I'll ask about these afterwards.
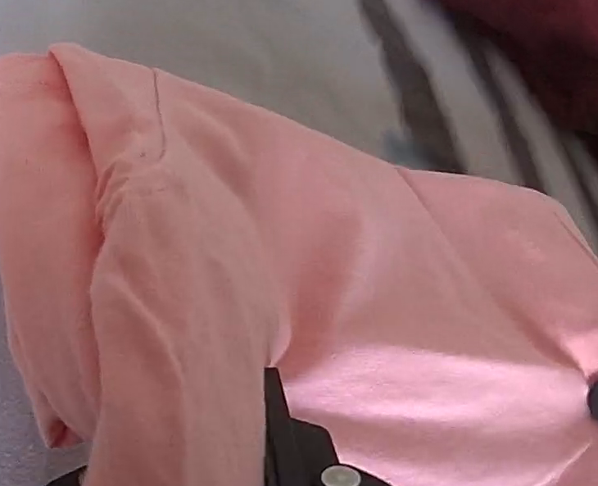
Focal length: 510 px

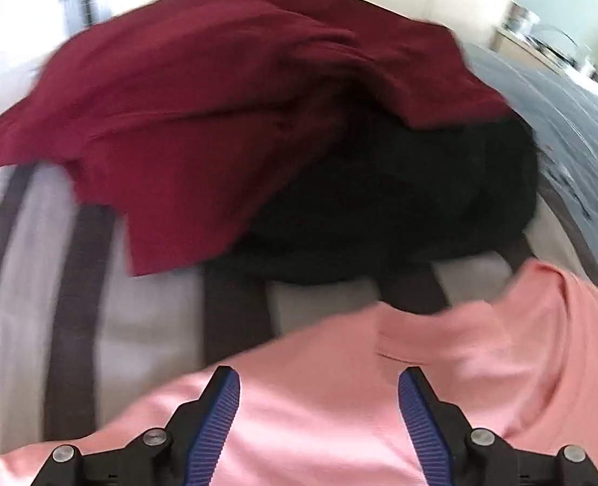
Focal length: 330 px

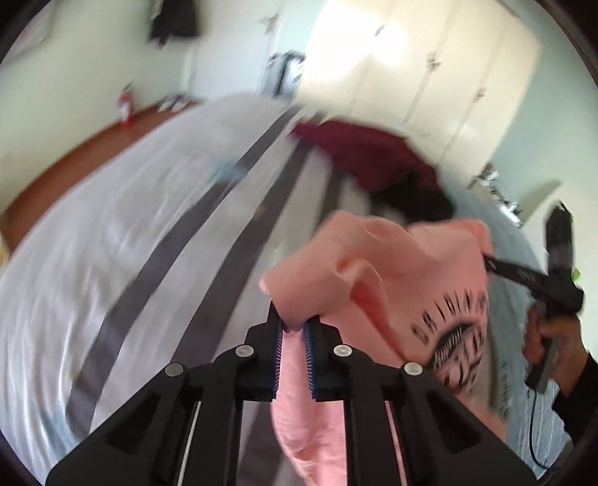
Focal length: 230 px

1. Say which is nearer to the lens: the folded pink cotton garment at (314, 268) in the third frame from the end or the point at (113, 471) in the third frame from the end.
The point at (113, 471) in the third frame from the end.
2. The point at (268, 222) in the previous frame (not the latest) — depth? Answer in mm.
213 millimetres or so.
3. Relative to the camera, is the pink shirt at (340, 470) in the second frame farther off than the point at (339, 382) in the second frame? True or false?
False
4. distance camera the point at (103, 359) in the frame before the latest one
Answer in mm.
The camera is 174 millimetres from the point at (103, 359) in the frame before the latest one.
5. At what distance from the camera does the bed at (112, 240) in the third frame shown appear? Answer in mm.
Around 262 millimetres.
